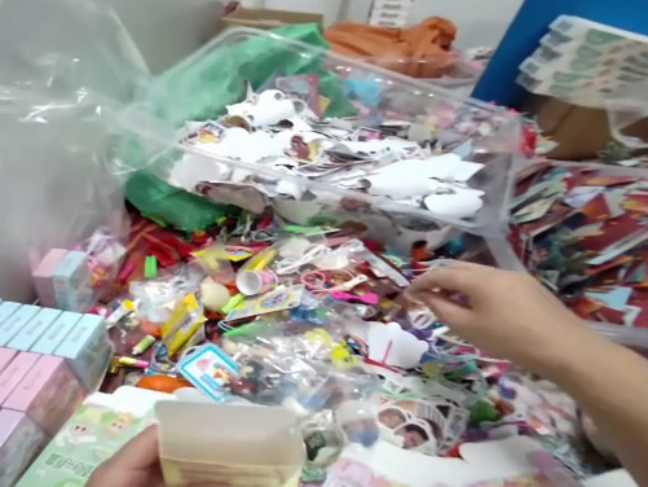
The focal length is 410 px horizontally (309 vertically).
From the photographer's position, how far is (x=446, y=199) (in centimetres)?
52.7

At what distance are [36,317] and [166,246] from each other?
263mm

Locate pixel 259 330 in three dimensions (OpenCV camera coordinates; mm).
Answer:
(-60, 111, 380)

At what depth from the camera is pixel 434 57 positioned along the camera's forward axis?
1499mm

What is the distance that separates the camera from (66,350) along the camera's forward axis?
0.988 feet

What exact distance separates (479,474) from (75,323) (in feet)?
1.24

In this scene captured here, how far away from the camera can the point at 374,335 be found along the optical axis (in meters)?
0.45

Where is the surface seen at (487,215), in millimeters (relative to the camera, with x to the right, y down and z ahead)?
(166, -34, 516)

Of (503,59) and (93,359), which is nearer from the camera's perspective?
(93,359)

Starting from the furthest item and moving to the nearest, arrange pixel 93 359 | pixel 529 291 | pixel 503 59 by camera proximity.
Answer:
pixel 503 59 → pixel 93 359 → pixel 529 291

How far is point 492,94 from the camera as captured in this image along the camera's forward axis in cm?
121.8

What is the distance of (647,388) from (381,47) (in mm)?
1597

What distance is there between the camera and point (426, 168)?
57.3 centimetres

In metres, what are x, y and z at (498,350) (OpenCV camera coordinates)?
(0.110, 0.095, 0.298)

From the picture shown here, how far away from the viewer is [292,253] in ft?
1.63

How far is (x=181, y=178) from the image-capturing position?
0.56 metres

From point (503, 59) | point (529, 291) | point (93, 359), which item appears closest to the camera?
point (529, 291)

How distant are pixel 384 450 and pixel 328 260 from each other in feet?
0.82

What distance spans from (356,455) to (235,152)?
484 millimetres

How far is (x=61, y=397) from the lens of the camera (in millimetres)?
291

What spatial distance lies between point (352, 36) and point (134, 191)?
1.31 metres
